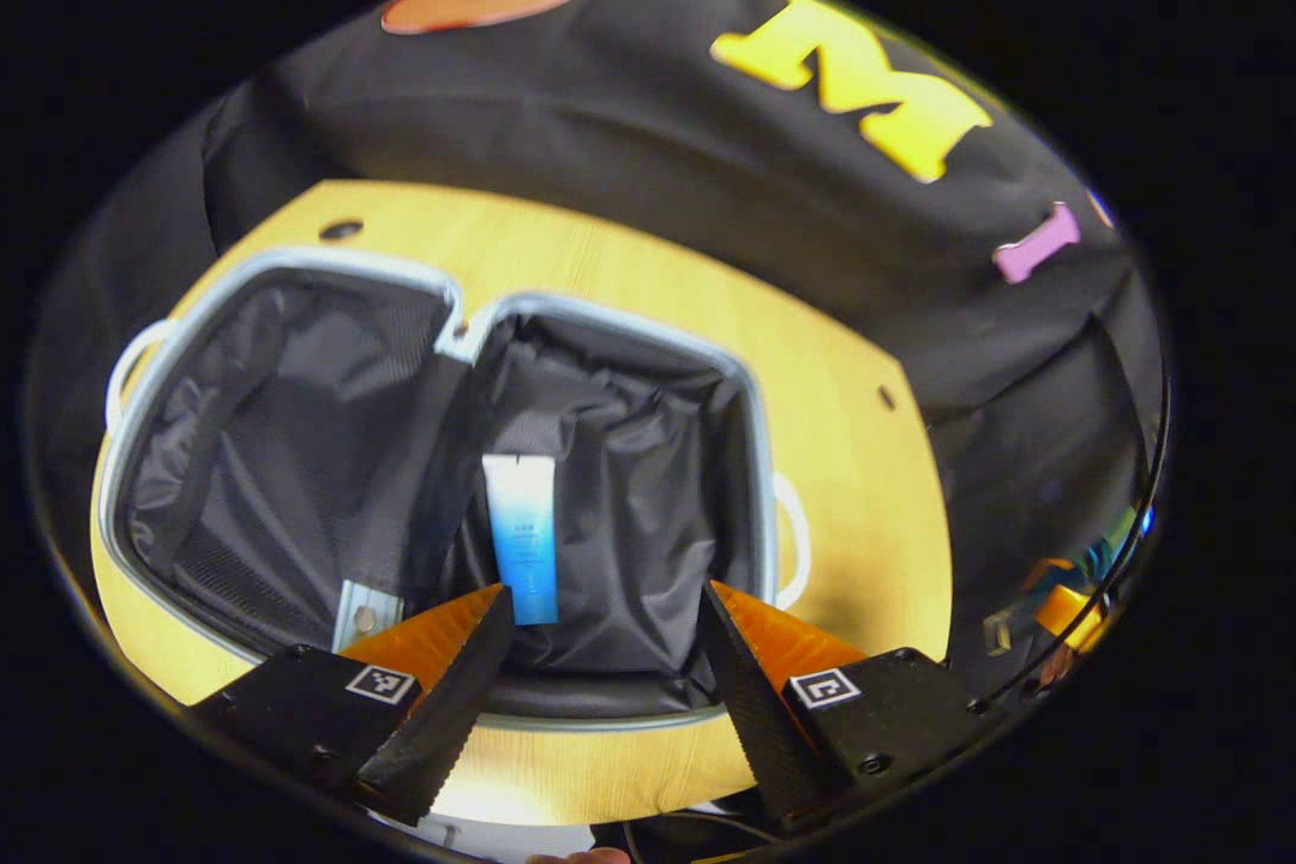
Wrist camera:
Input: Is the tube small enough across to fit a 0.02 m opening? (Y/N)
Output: N
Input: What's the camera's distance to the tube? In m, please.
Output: around 0.216 m
